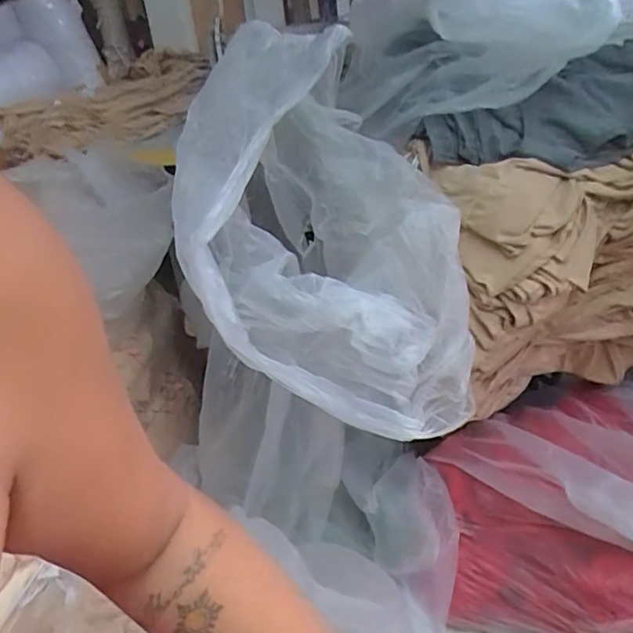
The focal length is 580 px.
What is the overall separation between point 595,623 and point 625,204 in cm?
65.5

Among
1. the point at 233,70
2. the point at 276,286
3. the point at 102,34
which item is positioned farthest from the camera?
the point at 102,34

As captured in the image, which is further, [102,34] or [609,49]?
[102,34]

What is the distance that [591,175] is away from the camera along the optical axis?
0.89 metres

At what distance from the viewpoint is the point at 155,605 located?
363 millimetres

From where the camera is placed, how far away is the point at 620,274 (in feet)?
3.31

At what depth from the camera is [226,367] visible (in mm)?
975

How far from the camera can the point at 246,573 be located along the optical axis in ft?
1.20

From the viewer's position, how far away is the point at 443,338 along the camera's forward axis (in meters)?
0.71

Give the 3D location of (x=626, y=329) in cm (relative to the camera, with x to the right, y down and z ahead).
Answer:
(55.5, 2.3, 104.7)

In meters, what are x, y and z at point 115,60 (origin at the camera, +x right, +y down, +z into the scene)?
(-0.629, -0.801, 1.830)

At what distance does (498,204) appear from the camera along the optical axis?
2.753 feet

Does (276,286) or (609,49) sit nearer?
(276,286)

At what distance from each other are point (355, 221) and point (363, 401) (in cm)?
32.6

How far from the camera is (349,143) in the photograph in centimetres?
87.8

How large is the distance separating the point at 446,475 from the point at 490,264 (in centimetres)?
42.0

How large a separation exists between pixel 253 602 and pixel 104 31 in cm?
190.4

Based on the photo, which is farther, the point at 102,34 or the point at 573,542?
the point at 102,34

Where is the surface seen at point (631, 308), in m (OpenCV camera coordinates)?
(0.547, -0.014, 1.014)

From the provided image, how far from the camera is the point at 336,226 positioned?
0.89 m

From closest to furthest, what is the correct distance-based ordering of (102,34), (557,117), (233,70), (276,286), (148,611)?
1. (148,611)
2. (276,286)
3. (233,70)
4. (557,117)
5. (102,34)

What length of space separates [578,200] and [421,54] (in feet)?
1.21

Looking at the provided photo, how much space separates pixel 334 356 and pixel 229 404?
0.35 metres
